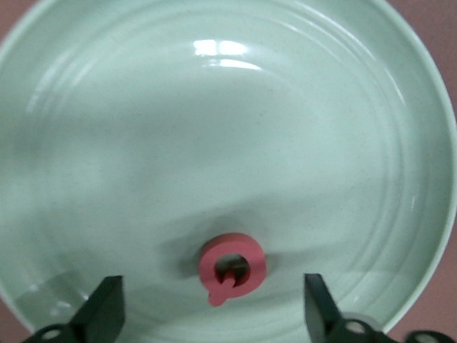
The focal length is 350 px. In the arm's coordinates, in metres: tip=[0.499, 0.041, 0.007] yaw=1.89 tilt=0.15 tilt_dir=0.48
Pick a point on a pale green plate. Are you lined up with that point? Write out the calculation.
Pale green plate: pixel (199, 90)
Going straight down, the gripper lands at: (213, 279)
Error right in the picture: about -0.003 m
Error up in the picture: about 0.089 m
Picture right, in the arm's axes = (cos(yaw), sin(yaw)) = (cos(1.89), sin(1.89)) = (-0.314, 0.949)
Picture up, in the arm's axes = (-sin(yaw), cos(yaw)) = (-0.949, -0.314)
Move = error right * picture right + error up * picture up = -0.003 * (-0.314, 0.949) + 0.089 * (-0.949, -0.314) = (-0.084, -0.031) m
Target = tip + move = (0.499, 0.041) + (-0.084, -0.031) = (0.415, 0.010) m
Length of the move = sqrt((-0.084)^2 + (-0.031)^2) = 0.090 m
Lined up (within 0.02 m)? 0.090 >= 0.02, so no
